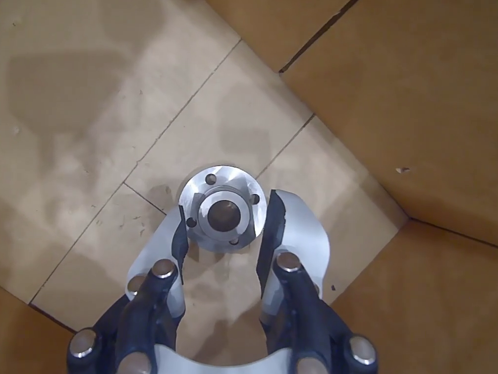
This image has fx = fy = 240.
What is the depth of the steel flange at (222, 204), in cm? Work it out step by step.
Real size ≈ 5.3 cm
Edge pixels: (212, 167), (236, 250)
Size in pixels = √((236 − 212)² + (250 − 167)²) = 86 px
Depth = focal length × real size ÷ size in pixels = 240 × 5.3 ÷ 86 = 14.8 cm
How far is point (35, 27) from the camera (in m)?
0.12
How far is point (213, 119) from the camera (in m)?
0.14
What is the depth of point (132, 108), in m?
0.14
